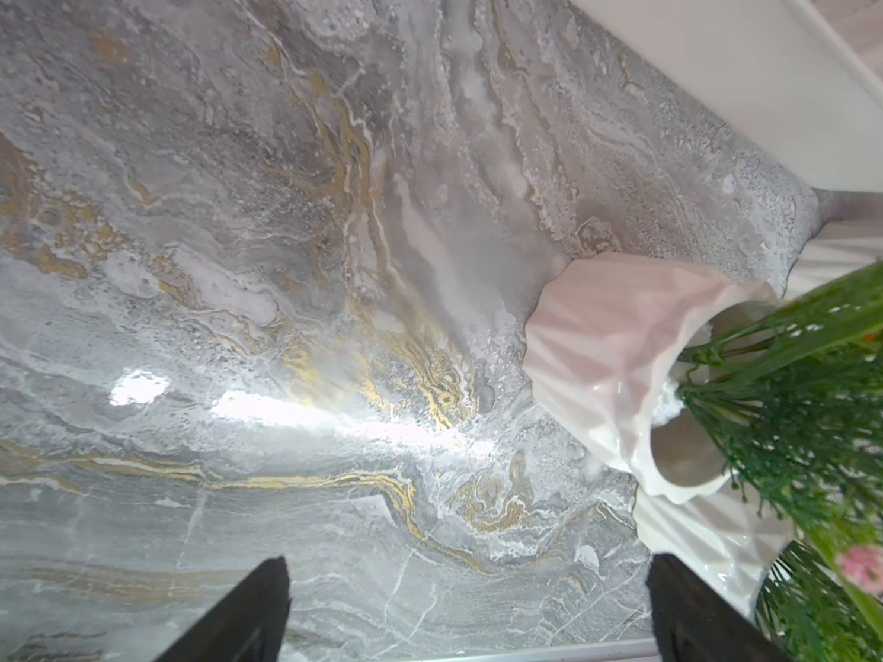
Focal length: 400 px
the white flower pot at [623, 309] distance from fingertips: 4.2 in
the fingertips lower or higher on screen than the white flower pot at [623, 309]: lower
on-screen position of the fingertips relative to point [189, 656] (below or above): above
